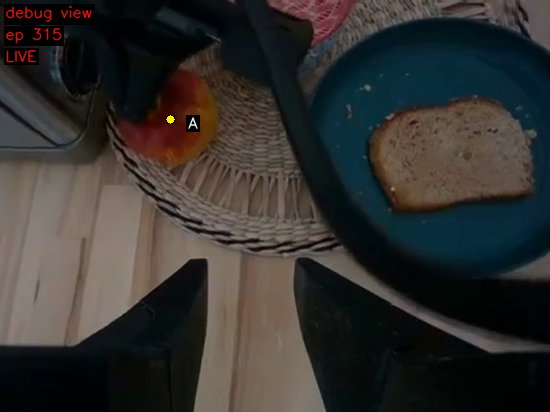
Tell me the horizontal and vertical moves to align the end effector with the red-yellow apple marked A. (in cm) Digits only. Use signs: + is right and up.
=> [-4.7, 2.7]
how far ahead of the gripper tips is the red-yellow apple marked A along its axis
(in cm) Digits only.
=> 17.5
